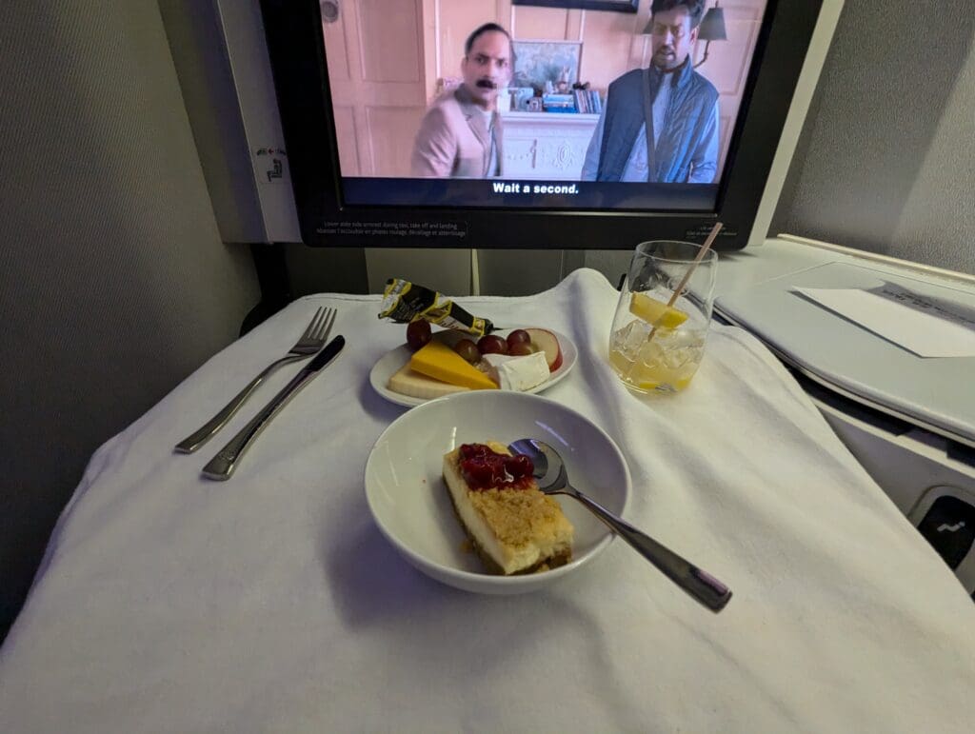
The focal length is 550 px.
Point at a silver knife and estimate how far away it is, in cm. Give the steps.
Pixel: (268, 413)
Edges: (207, 478), (342, 336)
Apparent size = sqrt((342 - 207)^2 + (478 - 336)^2) = 196 px
Real size ≈ 12.7 cm
Distance = focal length * real size / apparent size = 550 * 12.7 / 196 = 35.6 cm
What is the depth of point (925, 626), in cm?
25.0
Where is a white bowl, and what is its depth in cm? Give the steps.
Pixel: (428, 499)
Edges: (366, 491), (628, 470)
Apparent size = sqrt((628 - 366)^2 + (491 - 470)^2) = 263 px
Real size ≈ 15.1 cm
Distance = focal length * real size / apparent size = 550 * 15.1 / 263 = 31.6 cm
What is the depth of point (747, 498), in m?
0.304
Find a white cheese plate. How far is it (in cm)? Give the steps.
Pixel: (406, 354)
Edges: (368, 379), (577, 356)
Apparent size = sqrt((577 - 368)^2 + (379 - 356)^2) = 210 px
Real size ≈ 15.6 cm
Distance = focal length * real size / apparent size = 550 * 15.6 / 210 = 40.9 cm
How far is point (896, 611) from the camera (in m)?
0.255
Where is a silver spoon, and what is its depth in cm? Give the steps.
Pixel: (623, 528)
Edges: (512, 443), (725, 605)
Apparent size = sqrt((725 - 512)^2 + (605 - 443)^2) = 268 px
Real size ≈ 12.4 cm
Distance = focal length * real size / apparent size = 550 * 12.4 / 268 = 25.4 cm
